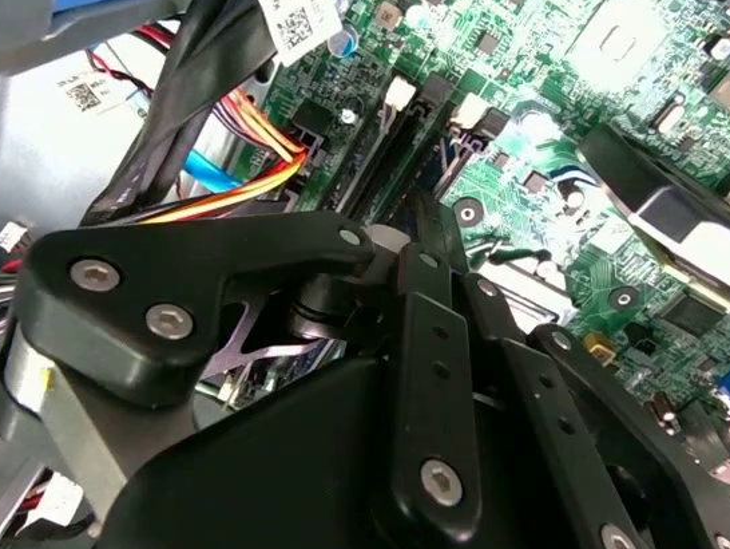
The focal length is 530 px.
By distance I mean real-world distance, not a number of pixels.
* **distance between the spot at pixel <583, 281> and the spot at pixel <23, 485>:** 23.1 cm
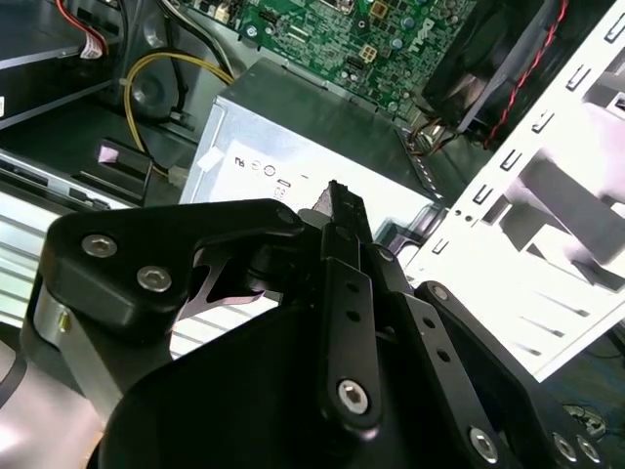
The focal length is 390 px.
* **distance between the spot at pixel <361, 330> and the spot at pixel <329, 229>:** 4.5 cm
